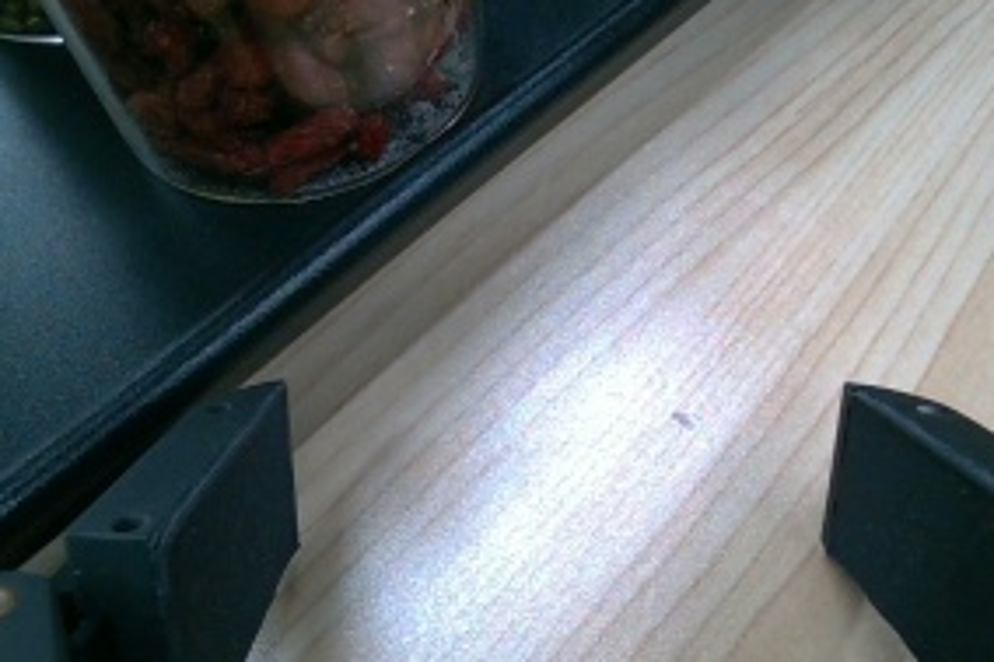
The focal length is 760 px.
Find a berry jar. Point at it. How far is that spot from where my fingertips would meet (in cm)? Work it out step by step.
Where the fingertips would meet: at (558, 432), depth ≈ 11.4 cm
Berry jar: at (278, 71), depth ≈ 10.5 cm
Ahead = object depth - fingertip depth = 10.5 - 11.4 = -0.9 cm
Right of the fingertips ≈ -3.9 cm
Down from the fingertips ≈ -5.0 cm
Straight-line distance = sqrt(ahead^2 + right^2 + down^2) = sqrt((-0.9)^2 + (-3.9)^2 + (-5.0)^2) = 6.4 cm
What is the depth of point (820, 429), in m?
0.111
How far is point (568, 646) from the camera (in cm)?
9.8
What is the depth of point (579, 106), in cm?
14.8
